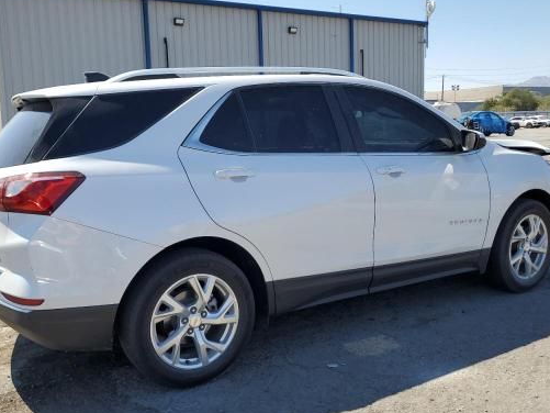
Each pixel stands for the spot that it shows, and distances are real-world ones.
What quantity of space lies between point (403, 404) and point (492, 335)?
126cm

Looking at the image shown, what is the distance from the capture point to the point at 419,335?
416 centimetres

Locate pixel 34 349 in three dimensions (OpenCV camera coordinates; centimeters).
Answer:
(-164, 98, 399)

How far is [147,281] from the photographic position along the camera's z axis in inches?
126

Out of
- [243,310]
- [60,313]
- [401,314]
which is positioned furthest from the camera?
[401,314]

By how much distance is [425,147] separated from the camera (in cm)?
447

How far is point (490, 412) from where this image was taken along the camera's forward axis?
10.1ft

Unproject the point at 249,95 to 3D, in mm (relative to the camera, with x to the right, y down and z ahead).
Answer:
(-162, -710, 3781)

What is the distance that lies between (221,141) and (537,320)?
271 centimetres

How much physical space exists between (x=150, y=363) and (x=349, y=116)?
2.11 metres

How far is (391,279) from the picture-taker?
423 centimetres

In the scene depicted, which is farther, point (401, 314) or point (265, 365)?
point (401, 314)

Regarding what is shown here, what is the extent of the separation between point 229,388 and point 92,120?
1711mm

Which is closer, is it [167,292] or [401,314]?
[167,292]

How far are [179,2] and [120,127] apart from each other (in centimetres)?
1799

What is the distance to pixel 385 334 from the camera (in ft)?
13.7

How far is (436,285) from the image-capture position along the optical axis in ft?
17.5

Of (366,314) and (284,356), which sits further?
(366,314)

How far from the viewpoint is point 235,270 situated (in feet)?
11.4

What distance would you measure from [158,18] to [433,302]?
56.5 feet

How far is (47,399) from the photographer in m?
3.31

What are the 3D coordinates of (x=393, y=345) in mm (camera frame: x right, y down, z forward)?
(798, 936, 3995)

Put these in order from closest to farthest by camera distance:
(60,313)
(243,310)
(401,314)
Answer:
(60,313)
(243,310)
(401,314)
